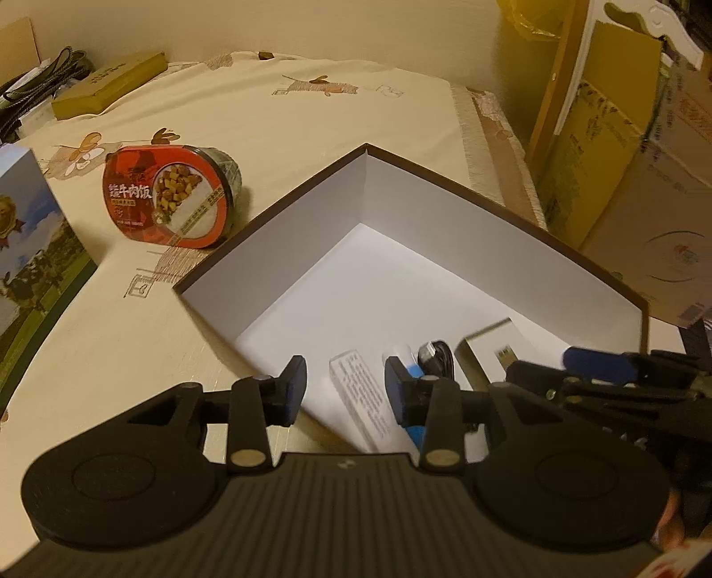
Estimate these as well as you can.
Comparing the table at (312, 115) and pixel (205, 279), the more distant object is the table at (312, 115).
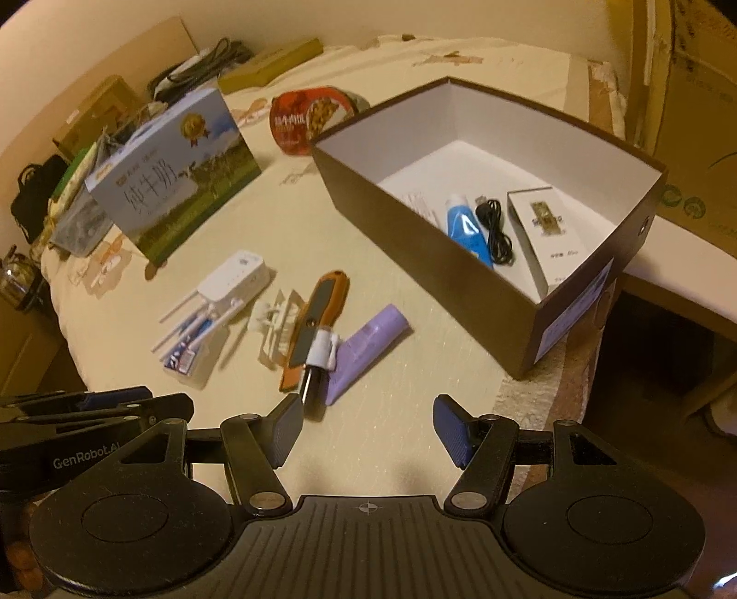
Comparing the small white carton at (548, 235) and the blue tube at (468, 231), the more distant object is the blue tube.
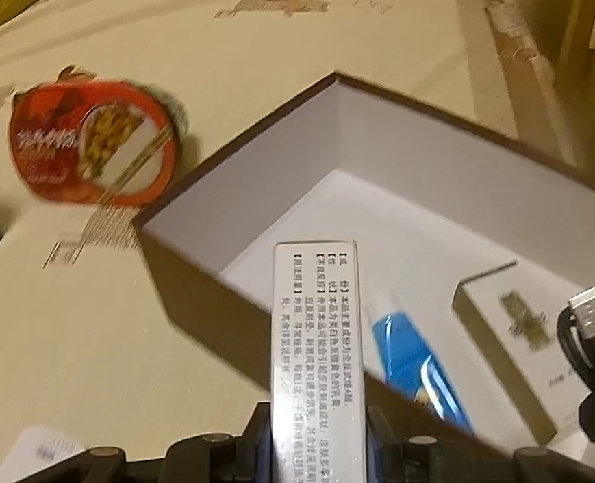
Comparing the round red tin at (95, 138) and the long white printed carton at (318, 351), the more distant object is the round red tin.
